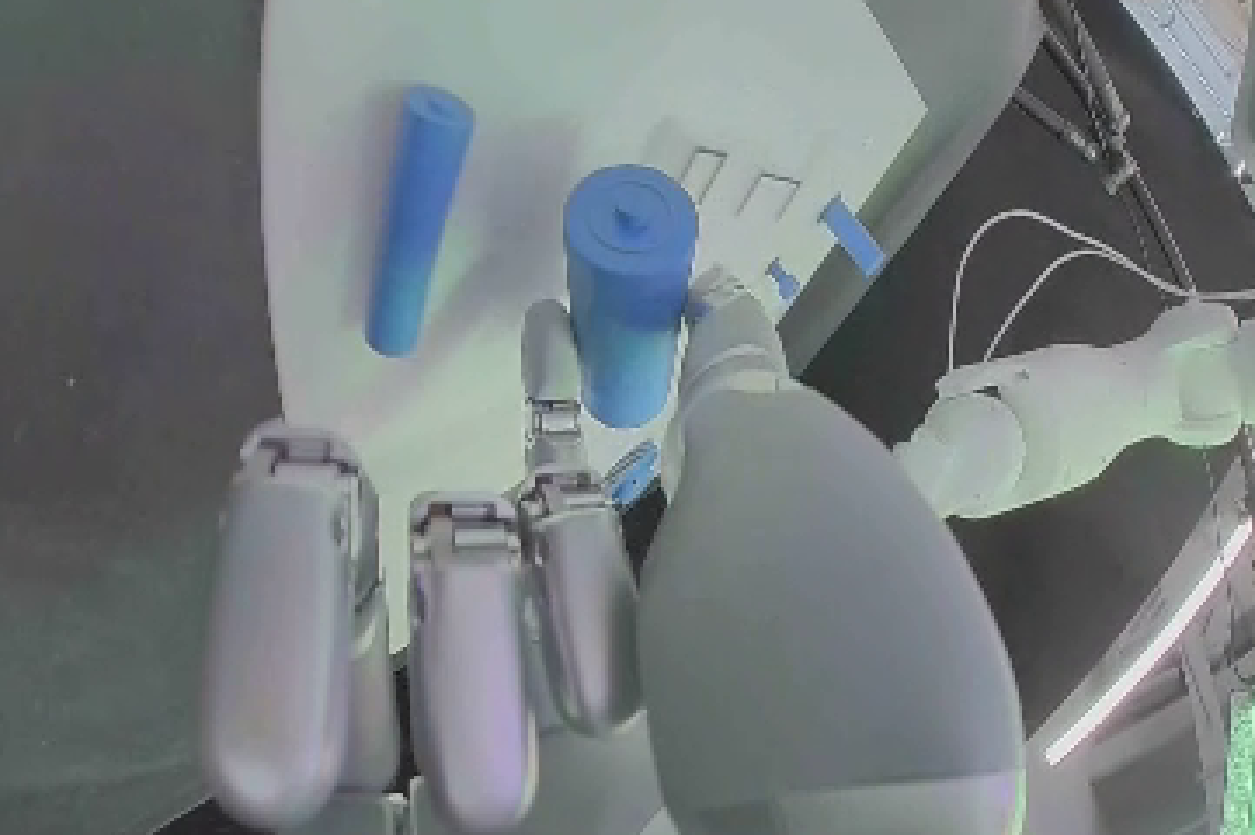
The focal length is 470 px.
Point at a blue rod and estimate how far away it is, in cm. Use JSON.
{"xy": [411, 217], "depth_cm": 8.3}
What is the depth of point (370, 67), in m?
0.067
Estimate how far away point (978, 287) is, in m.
0.602
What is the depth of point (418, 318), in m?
0.101
